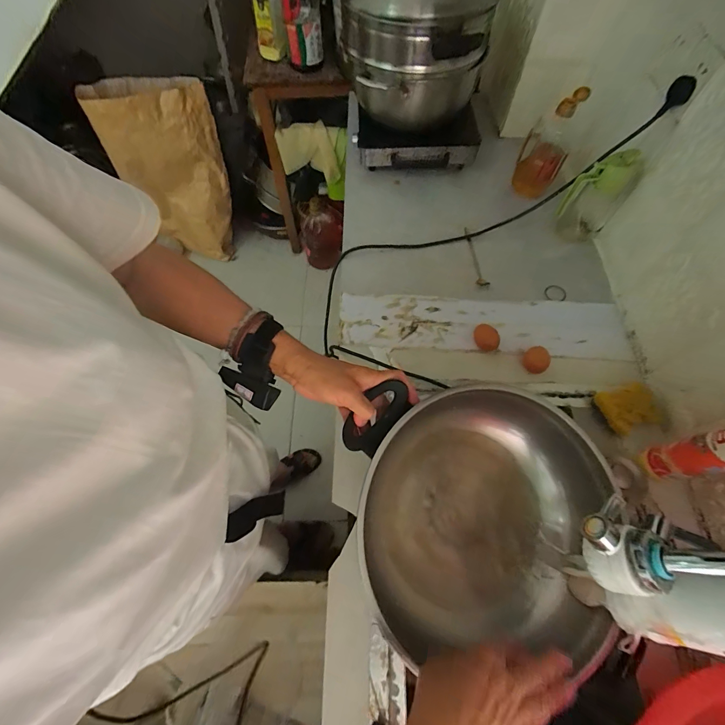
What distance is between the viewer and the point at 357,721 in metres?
0.44

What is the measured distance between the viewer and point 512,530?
49.6cm

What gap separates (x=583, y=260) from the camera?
779mm

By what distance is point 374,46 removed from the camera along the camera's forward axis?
2.139 feet

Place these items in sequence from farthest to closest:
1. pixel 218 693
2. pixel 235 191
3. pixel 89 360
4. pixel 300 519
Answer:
pixel 235 191
pixel 300 519
pixel 218 693
pixel 89 360

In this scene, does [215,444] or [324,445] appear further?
[324,445]

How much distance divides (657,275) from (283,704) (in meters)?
1.04

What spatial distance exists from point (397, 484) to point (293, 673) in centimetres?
48.0

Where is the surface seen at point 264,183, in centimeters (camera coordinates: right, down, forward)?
(-41.3, -76.0, 148.9)

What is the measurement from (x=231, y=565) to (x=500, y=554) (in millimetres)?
348

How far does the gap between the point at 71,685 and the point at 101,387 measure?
0.481 ft

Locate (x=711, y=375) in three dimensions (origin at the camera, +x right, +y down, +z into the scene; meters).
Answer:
(0.537, 0.019, 0.542)

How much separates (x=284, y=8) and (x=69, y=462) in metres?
1.26

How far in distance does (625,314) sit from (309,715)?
96.6 cm

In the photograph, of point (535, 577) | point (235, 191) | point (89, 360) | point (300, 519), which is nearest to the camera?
point (89, 360)

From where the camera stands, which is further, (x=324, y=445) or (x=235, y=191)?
(x=235, y=191)

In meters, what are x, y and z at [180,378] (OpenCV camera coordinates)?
(-0.141, 0.012, 0.275)

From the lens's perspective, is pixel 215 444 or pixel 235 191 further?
pixel 235 191

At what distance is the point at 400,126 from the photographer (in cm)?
81.5

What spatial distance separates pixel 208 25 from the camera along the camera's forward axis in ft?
5.49

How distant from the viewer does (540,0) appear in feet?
2.55

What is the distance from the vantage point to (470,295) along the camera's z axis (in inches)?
28.72

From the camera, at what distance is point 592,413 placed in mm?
623
